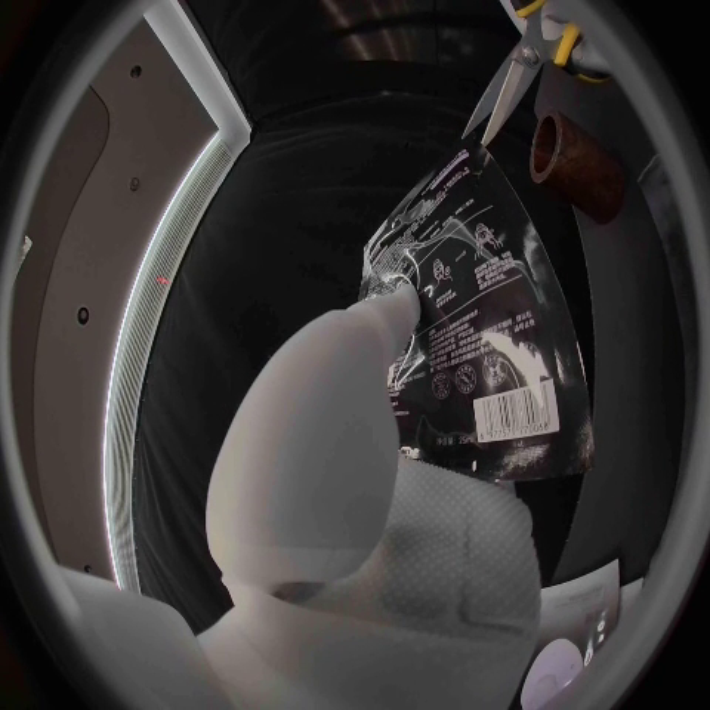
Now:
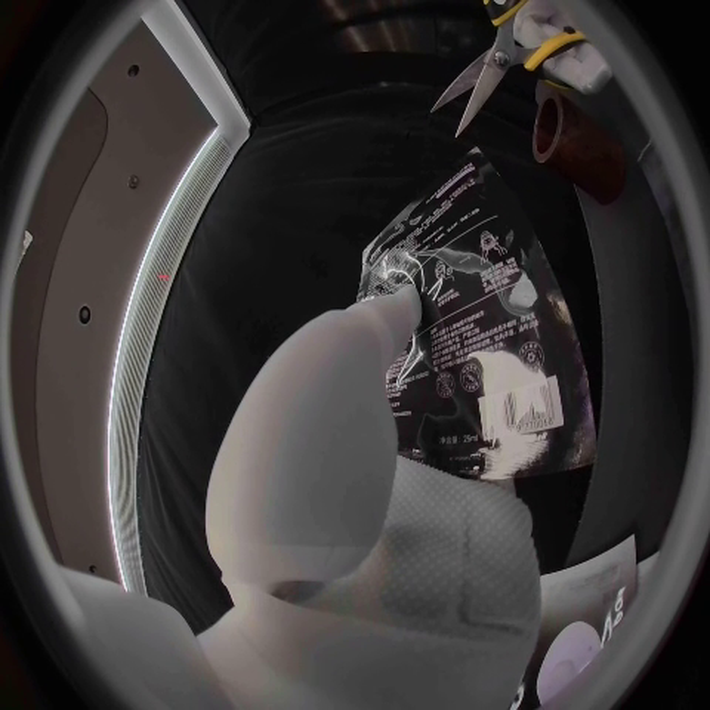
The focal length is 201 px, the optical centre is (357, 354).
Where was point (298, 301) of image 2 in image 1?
[295, 309]
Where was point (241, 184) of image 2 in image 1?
[241, 189]
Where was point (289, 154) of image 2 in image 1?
[289, 161]
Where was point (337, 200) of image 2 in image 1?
[336, 209]
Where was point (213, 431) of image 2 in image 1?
[210, 436]
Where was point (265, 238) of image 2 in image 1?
[264, 245]
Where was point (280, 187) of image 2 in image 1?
[279, 193]
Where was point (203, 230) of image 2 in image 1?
[202, 234]
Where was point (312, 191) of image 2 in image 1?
[311, 199]
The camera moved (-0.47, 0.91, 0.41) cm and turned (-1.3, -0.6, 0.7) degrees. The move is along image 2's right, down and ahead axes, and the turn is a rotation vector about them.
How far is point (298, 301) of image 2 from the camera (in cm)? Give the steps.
Same point in image 1: (295, 309)
Lens distortion: too large to triangulate
Depth ~ 61.9 cm
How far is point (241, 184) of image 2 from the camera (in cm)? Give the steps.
Same point in image 1: (241, 189)
Lens distortion: too large to triangulate
Depth ~ 86.1 cm
